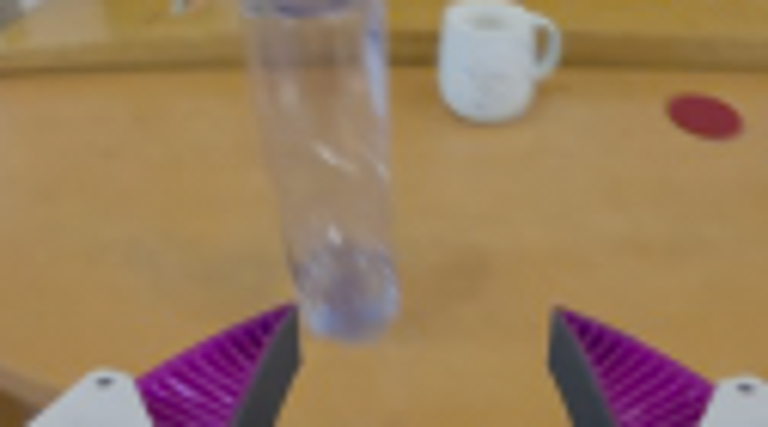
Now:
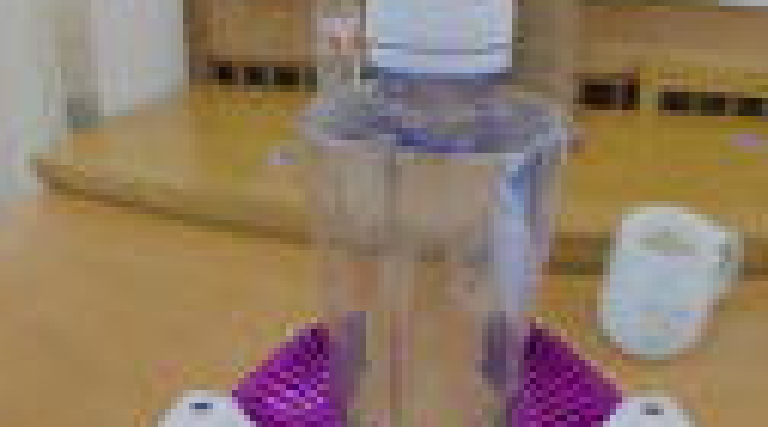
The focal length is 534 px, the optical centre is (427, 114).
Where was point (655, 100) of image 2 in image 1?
out of view
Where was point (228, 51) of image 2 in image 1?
out of view
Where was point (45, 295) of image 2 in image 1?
out of view
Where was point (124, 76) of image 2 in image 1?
out of view
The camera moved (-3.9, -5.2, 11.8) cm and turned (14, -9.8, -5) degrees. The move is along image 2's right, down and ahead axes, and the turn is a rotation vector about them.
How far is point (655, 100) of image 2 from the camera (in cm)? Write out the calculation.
Same point in image 1: out of view, so can't triangulate
Depth by eye ≈ 87.0 cm
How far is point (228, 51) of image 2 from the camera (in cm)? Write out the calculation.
Same point in image 1: out of view, so can't triangulate
Depth by eye ≈ 107.7 cm
